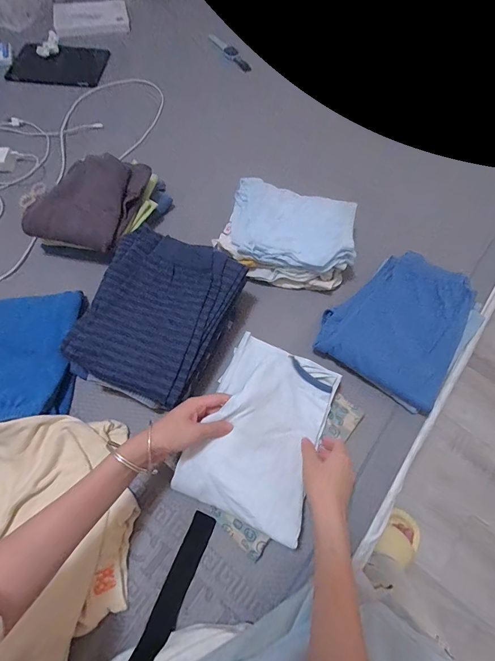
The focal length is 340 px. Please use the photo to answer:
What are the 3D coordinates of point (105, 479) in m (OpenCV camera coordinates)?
(-0.150, 0.157, 0.358)

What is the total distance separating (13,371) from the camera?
0.541m

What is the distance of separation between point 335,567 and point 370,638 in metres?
0.090

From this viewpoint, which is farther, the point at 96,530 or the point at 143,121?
the point at 143,121

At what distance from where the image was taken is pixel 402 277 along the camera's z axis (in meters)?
0.609

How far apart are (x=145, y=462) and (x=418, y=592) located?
35.46 inches

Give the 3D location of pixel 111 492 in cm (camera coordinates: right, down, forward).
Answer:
(-14.6, 17.5, 36.4)

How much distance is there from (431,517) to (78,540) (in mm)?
943

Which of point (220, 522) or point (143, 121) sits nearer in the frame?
point (220, 522)

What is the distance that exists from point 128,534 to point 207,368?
0.257 meters

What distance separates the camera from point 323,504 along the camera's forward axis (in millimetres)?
362

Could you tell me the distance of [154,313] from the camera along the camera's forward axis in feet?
1.679

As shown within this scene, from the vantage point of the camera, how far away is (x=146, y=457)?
0.391 m

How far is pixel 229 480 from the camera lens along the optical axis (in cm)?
44.7

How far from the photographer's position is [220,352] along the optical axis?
1.946 feet

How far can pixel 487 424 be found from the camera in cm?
99.5

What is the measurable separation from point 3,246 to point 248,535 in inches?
29.33

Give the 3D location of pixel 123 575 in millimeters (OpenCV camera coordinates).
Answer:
(-160, 317, 438)

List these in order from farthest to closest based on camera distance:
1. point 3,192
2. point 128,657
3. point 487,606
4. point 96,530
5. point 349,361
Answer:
1. point 487,606
2. point 3,192
3. point 349,361
4. point 96,530
5. point 128,657

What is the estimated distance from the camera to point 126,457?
0.382 metres

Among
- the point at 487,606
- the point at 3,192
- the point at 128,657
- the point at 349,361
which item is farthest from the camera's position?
the point at 487,606

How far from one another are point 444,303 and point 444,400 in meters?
0.166

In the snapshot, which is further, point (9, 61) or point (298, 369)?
point (9, 61)
